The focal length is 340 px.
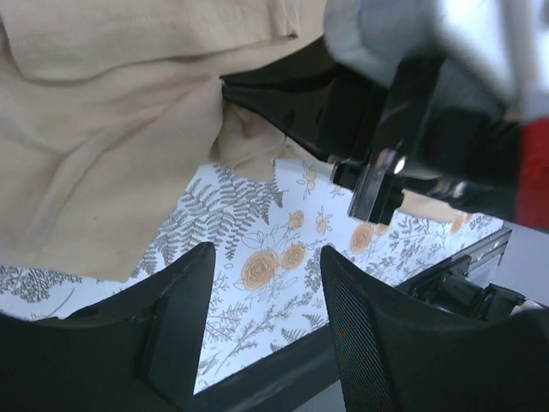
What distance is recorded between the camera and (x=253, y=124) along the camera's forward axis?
0.666ft

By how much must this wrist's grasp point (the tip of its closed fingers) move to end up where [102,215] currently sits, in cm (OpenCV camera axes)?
(-9.3, -1.4, 4.1)

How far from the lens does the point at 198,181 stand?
242 millimetres

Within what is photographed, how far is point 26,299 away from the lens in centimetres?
19.9

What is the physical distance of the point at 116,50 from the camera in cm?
17.6

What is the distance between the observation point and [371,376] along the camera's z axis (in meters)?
0.072

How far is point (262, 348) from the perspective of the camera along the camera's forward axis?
353 mm

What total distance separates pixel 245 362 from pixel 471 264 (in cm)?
54.0

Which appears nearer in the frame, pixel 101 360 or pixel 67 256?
pixel 101 360

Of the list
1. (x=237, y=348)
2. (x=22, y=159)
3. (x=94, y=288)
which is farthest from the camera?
(x=237, y=348)

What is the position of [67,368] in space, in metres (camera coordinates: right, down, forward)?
(-0.029, 0.023, 0.048)

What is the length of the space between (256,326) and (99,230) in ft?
0.650

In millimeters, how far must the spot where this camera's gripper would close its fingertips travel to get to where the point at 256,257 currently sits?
155

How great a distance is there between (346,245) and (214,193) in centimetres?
18.8

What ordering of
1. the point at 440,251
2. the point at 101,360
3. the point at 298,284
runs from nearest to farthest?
the point at 101,360
the point at 298,284
the point at 440,251

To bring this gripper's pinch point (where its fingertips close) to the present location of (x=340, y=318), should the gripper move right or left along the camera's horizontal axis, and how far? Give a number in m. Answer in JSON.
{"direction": "right", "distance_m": 0.023}

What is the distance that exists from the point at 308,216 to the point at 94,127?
0.659ft

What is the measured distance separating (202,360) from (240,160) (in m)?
0.197

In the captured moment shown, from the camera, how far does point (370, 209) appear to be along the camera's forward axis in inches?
4.36

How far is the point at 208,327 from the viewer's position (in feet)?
0.972

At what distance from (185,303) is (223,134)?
132 mm

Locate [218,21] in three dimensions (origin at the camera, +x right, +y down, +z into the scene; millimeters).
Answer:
(-30, -113, 201)

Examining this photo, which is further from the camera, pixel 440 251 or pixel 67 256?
pixel 440 251

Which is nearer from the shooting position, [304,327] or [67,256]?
[67,256]

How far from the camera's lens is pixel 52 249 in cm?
18.4

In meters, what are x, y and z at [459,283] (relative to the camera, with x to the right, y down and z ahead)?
(0.320, 0.124, 0.557)

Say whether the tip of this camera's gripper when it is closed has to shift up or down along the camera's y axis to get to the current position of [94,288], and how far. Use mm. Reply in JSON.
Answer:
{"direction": "down", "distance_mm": 35}
